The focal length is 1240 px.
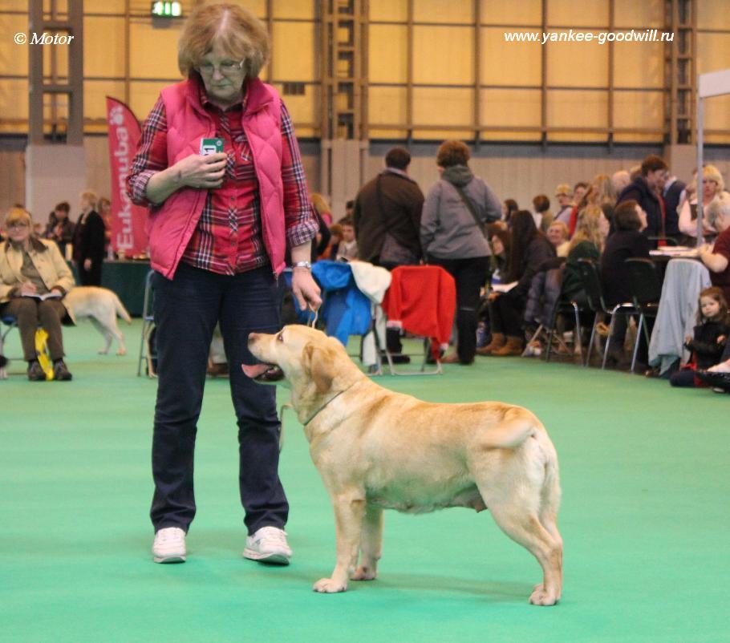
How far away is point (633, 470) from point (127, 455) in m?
2.24

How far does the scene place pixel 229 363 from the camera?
12.1 feet

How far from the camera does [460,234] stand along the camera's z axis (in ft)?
31.8

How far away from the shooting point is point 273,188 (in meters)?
3.57

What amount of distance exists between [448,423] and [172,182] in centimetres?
103

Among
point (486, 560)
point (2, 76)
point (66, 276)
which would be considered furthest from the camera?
point (2, 76)

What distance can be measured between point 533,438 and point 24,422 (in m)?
4.34

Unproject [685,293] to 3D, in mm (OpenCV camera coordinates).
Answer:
(2270, -196, 8805)

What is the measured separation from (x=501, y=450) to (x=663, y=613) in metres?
0.57

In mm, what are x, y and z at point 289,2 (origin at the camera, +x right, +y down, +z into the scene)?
(-1419, -5983, 23266)

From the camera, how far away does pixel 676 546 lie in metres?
3.82

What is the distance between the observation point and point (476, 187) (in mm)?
9914

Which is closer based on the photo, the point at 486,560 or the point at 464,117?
the point at 486,560

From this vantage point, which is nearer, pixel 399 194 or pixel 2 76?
pixel 399 194

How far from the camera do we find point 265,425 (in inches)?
145

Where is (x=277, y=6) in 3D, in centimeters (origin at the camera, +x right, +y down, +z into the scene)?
(-164, -588, 2322)

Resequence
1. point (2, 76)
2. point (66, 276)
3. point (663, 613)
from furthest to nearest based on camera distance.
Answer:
point (2, 76) → point (66, 276) → point (663, 613)

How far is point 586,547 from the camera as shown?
12.5ft

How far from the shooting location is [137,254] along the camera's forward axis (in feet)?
52.7

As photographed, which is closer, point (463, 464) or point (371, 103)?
point (463, 464)

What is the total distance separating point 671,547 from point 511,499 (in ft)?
3.31

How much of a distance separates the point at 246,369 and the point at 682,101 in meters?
21.6

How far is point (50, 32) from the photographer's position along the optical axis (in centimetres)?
1977
